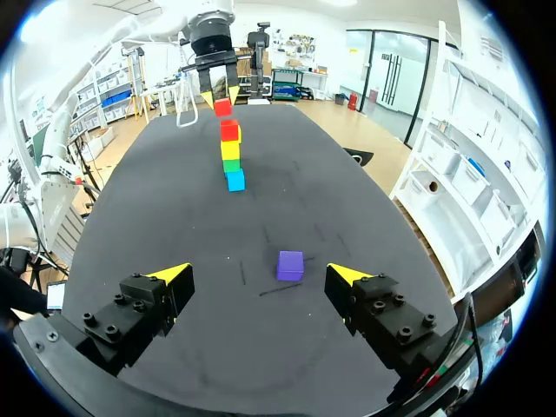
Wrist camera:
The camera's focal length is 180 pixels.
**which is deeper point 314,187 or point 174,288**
point 314,187

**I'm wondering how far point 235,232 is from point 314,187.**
7.2 in

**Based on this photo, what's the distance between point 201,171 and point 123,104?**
195.8 in

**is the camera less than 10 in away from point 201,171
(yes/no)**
no

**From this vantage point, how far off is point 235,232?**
10.9 in

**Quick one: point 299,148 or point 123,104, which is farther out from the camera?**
point 123,104

